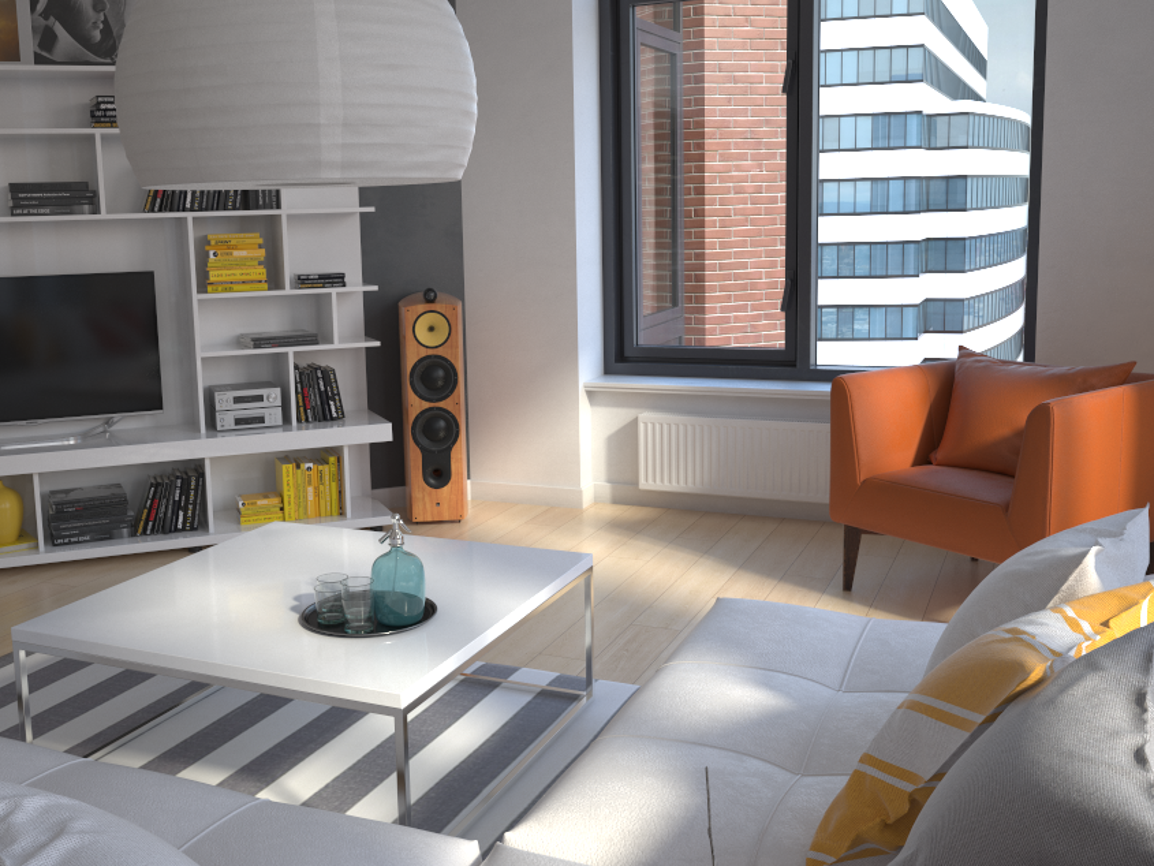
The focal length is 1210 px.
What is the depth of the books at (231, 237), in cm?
539.2
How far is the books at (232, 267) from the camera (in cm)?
539.4
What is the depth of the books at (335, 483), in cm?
555.4
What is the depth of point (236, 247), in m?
5.370
